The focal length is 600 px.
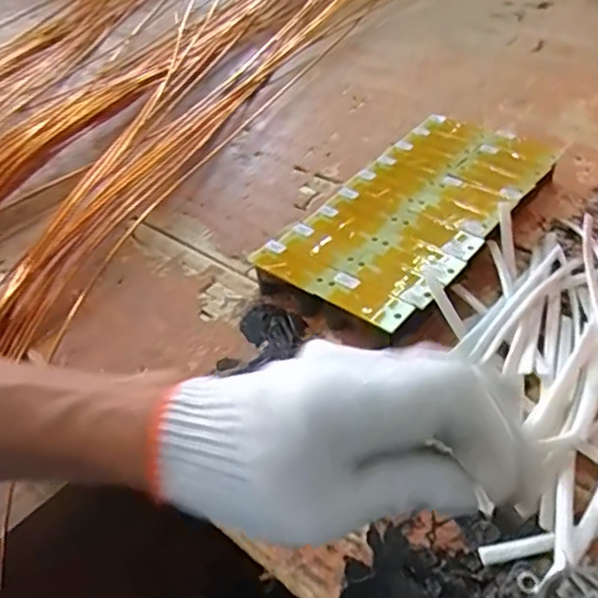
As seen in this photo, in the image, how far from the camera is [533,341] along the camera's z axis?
43.6 cm

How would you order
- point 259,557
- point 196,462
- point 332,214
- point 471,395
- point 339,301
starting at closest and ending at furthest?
1. point 471,395
2. point 196,462
3. point 259,557
4. point 339,301
5. point 332,214

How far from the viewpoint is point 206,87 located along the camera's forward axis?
2.616 ft

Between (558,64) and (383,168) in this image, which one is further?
(558,64)

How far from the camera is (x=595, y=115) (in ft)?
2.260

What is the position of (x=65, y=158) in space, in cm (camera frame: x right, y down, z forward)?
(-27.4, -16.4, 70.8)

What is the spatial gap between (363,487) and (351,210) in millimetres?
344

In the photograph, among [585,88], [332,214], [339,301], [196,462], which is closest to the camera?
[196,462]

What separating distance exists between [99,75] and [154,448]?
78.9cm

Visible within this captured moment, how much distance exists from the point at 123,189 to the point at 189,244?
99mm

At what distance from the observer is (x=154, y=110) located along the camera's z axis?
29.28 inches

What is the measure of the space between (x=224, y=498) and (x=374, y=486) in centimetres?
6.0

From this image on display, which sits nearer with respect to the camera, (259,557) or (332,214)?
(259,557)

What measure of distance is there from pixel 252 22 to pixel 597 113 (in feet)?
1.810

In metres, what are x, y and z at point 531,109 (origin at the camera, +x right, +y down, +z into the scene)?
(0.276, -0.226, 0.716)

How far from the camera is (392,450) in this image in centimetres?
22.6

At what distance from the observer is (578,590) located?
0.207 metres

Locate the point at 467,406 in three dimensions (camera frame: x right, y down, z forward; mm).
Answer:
(59, 38, 211)

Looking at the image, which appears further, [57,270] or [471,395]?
[57,270]

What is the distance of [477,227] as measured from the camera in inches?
19.87

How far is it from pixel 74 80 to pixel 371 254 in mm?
605

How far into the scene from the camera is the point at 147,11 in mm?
1090

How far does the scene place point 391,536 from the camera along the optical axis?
0.356 meters
